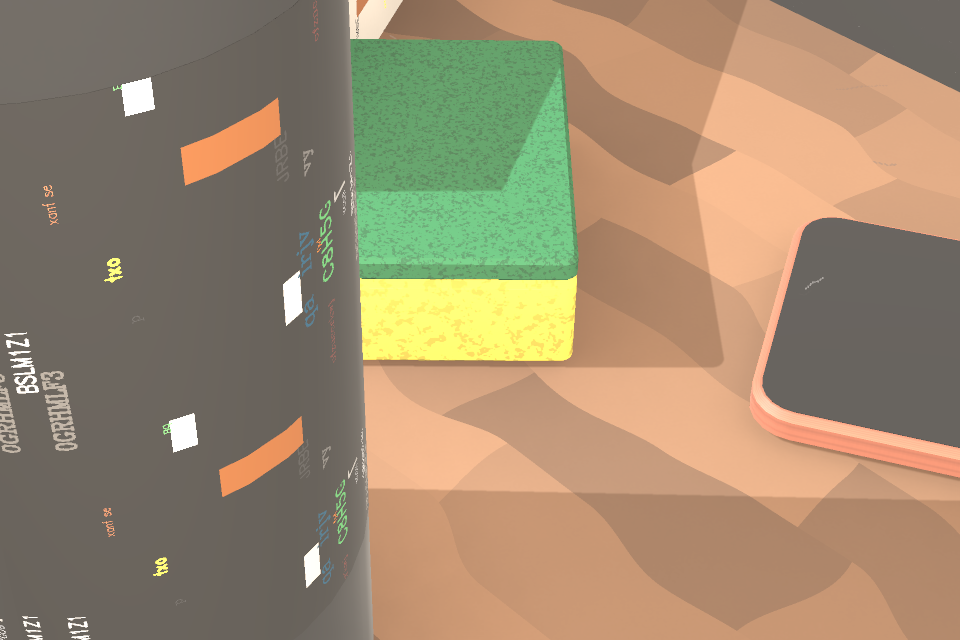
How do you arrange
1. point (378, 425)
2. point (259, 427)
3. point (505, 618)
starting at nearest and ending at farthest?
point (259, 427) < point (505, 618) < point (378, 425)

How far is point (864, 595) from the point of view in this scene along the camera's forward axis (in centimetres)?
34.9

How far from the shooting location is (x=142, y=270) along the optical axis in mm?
223

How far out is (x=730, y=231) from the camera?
0.44 meters

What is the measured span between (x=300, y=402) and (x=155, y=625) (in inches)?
1.64

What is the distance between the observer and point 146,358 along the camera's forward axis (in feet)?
0.76

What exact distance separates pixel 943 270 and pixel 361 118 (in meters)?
0.14

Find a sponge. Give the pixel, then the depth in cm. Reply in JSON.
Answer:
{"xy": [464, 200], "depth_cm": 39.4}

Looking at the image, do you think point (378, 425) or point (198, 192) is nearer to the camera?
point (198, 192)

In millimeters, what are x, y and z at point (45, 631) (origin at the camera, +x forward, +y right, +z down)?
(263, -65, 47)

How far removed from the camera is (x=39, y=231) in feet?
0.70

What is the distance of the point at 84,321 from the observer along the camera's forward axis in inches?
8.84

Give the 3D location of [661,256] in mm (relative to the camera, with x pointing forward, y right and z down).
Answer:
(429, 45, -16)

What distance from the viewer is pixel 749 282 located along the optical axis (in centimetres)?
42.2

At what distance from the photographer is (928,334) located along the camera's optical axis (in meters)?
0.40

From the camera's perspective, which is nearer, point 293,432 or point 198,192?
point 198,192

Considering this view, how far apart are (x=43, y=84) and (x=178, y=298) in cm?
3.8

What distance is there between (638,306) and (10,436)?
20.6 centimetres
